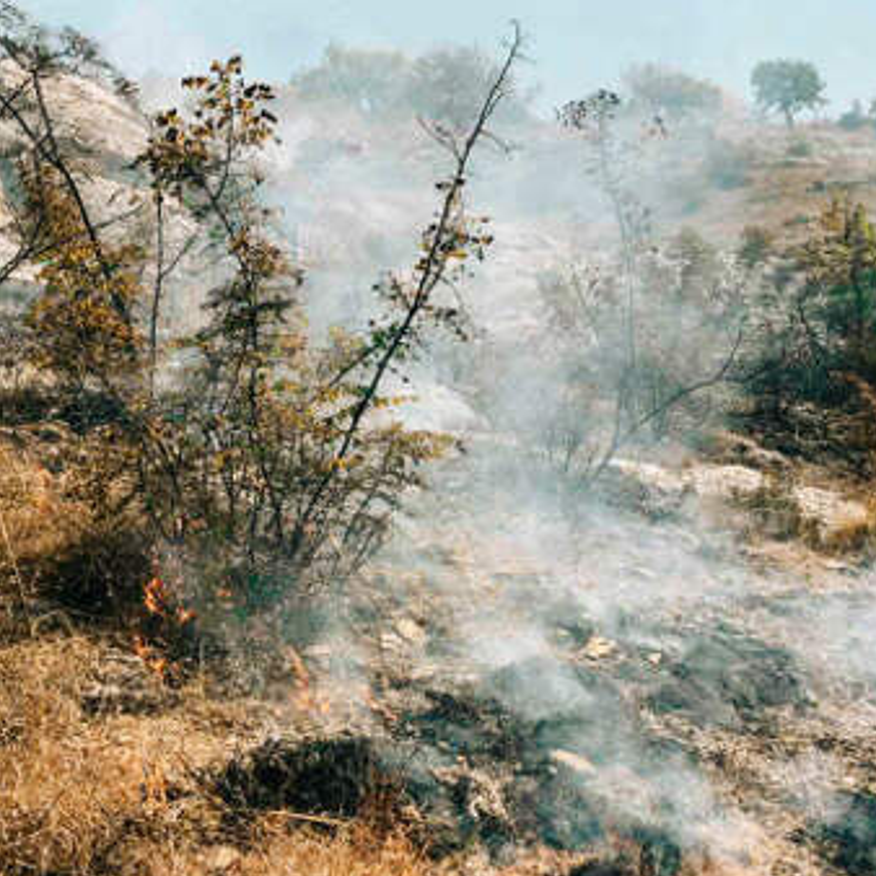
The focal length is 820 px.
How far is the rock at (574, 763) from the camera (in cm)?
304.3
